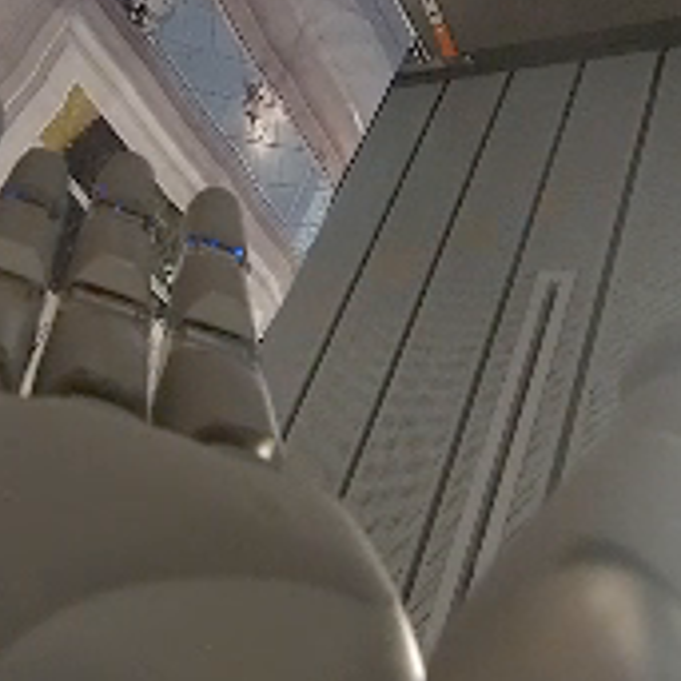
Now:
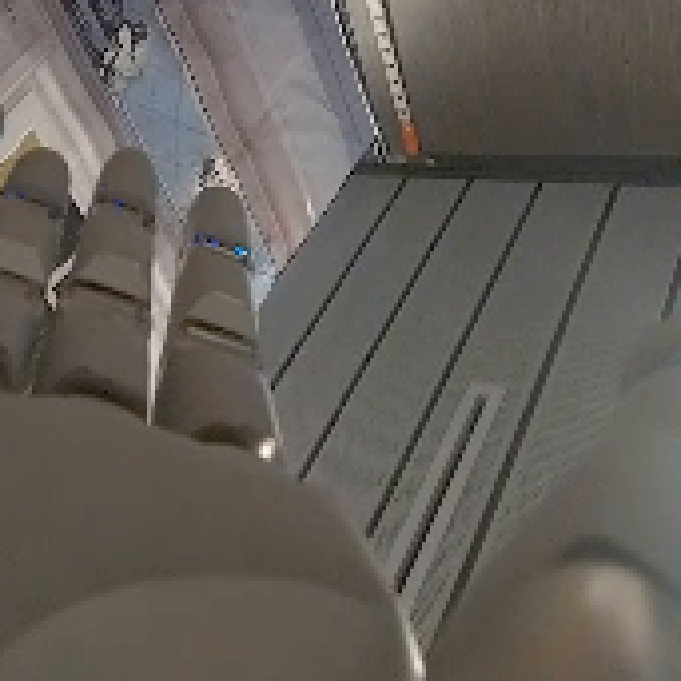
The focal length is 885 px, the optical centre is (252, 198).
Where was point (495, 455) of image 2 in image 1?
[575, 337]
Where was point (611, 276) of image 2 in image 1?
[669, 141]
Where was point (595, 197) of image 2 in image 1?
[642, 65]
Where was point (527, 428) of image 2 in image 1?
[604, 304]
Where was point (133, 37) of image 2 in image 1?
out of view
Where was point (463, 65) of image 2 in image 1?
out of view
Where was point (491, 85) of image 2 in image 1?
out of view
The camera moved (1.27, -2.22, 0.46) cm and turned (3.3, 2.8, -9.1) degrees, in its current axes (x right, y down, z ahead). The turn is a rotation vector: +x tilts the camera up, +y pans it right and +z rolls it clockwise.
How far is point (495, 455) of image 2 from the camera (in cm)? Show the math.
Match in image 1: (575, 337)
Lens distortion: small, but non-square pixels can throw off triangulation
Estimated depth ≈ 142.4 cm
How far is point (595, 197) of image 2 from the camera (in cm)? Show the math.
Match in image 1: (642, 65)
Lens distortion: small, but non-square pixels can throw off triangulation
Estimated depth ≈ 175.1 cm
